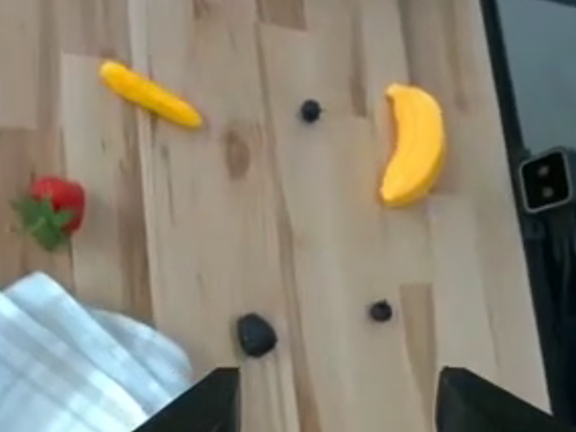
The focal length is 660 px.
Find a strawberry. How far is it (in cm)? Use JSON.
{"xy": [51, 204], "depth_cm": 34.2}
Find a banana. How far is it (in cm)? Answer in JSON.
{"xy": [415, 164], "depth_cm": 46.7}
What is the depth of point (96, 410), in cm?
33.3
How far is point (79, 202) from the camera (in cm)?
35.5
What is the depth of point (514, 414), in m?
0.086
